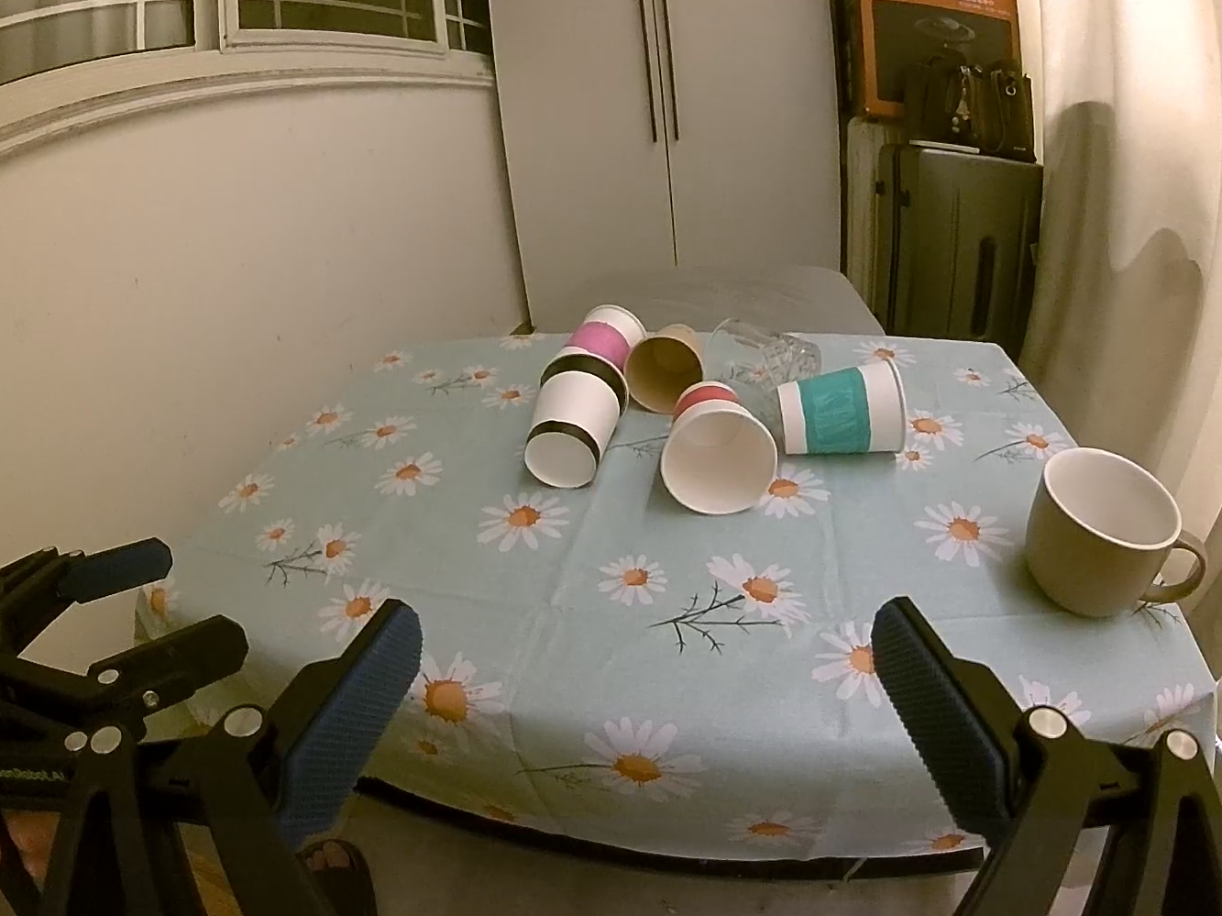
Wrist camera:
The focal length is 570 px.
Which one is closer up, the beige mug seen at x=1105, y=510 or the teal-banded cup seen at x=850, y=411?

The beige mug.

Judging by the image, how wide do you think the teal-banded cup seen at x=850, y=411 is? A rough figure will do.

6 centimeters.

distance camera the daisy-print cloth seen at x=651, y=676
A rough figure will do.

27 centimeters.

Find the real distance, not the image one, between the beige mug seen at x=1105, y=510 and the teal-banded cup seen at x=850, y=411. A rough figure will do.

20 centimeters.

